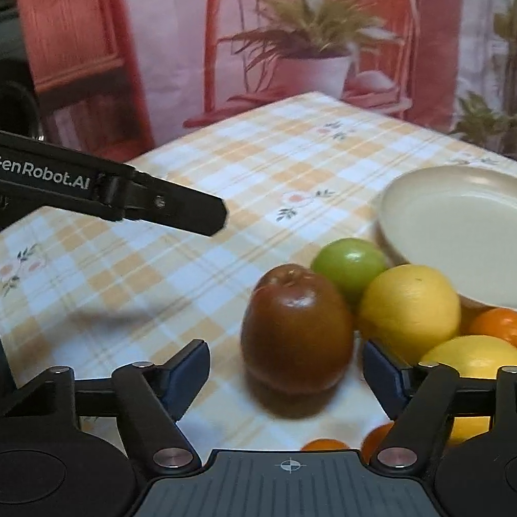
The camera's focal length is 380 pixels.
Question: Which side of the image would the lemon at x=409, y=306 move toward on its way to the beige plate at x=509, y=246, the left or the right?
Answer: right

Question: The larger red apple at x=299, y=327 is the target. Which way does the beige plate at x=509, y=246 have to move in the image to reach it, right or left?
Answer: left

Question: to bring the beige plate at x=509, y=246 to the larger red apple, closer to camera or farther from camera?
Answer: closer

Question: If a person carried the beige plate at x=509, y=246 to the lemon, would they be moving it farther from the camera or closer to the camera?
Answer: closer

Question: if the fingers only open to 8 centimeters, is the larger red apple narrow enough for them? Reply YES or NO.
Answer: YES

